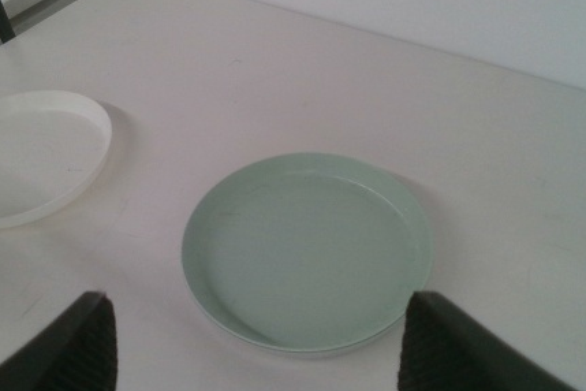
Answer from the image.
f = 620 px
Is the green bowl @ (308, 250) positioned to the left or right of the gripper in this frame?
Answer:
right
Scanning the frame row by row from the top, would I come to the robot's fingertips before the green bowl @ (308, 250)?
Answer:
No.
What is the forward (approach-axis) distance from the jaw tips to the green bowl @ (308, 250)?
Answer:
32.4 centimeters.
